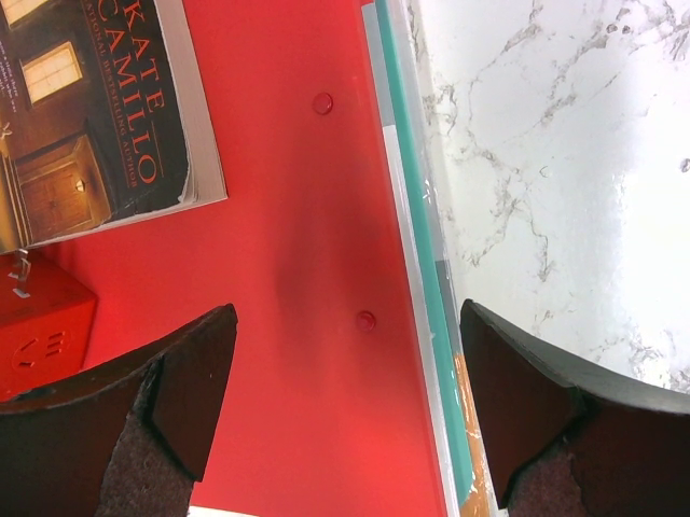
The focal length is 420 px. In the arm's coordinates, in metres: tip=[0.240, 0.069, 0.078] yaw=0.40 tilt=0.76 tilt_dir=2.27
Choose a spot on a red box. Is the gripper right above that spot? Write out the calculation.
Red box: pixel (44, 325)
Where the gripper would land: (362, 297)
Error right in the image ≈ -0.174 m
Error up in the image ≈ -0.025 m
Image right, in the arm's axes = (cos(yaw), sin(yaw)) = (cos(0.40), sin(0.40)) = (0.921, 0.389)
Image up, in the arm's axes = (-sin(yaw), cos(yaw)) = (-0.389, 0.921)
Move = error right × image right + error up × image up = -0.174 × (0.921, 0.389) + (-0.025) × (-0.389, 0.921) = (-0.151, -0.091) m
Goal = tip + move = (0.240, 0.069) + (-0.151, -0.091) = (0.089, -0.022) m
Length of the move = √((-0.151)² + (-0.091)²) = 0.176 m
Lined up (within 0.02 m)? 0.176 ≥ 0.02, so no
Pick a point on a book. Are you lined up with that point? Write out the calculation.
Book: pixel (109, 142)
Where the gripper would land: (362, 297)
Error right in the image ≈ -0.118 m
Error up in the image ≈ 0.066 m
Image right, in the arm's axes = (cos(yaw), sin(yaw)) = (cos(0.40), sin(0.40)) = (0.921, 0.389)
Image up, in the arm's axes = (-sin(yaw), cos(yaw)) = (-0.389, 0.921)
Move = error right × image right + error up × image up = -0.118 × (0.921, 0.389) + 0.066 × (-0.389, 0.921) = (-0.134, 0.015) m
Goal = tip + move = (0.240, 0.069) + (-0.134, 0.015) = (0.106, 0.084) m
Length of the move = √((-0.134)² + 0.015²) = 0.135 m
Lined up (within 0.02 m)? 0.135 ≥ 0.02, so no
